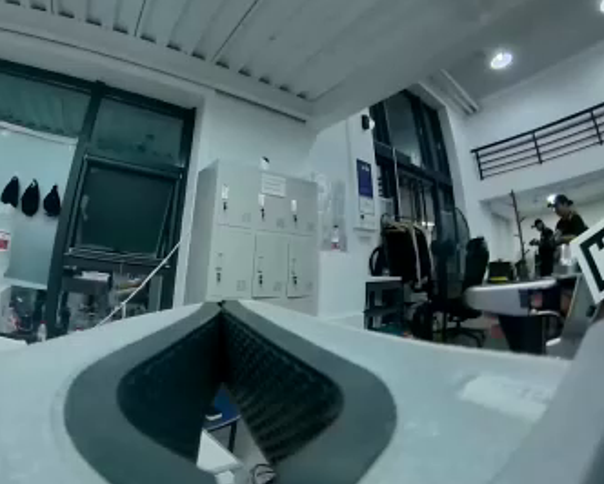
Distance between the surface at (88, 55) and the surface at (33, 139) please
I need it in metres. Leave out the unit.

0.856

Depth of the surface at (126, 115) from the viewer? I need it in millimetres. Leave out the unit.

1969

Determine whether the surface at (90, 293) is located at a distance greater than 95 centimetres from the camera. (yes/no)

Yes

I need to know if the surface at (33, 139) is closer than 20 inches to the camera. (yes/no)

No

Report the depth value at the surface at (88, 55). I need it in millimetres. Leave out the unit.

1381

